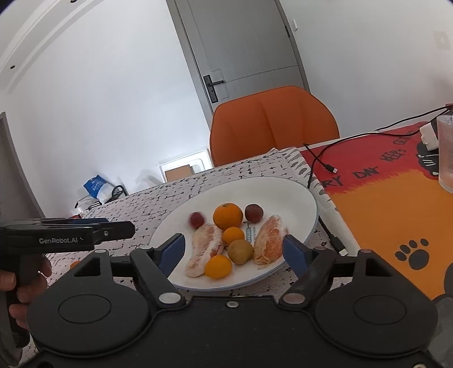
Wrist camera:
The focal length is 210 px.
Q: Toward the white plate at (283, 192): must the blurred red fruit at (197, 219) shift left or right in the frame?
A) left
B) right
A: B
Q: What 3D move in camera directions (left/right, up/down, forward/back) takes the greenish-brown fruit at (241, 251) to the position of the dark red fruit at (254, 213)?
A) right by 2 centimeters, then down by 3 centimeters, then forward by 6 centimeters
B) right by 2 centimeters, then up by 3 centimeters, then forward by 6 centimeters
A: B
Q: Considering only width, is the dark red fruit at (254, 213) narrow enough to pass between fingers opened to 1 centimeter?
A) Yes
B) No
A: B
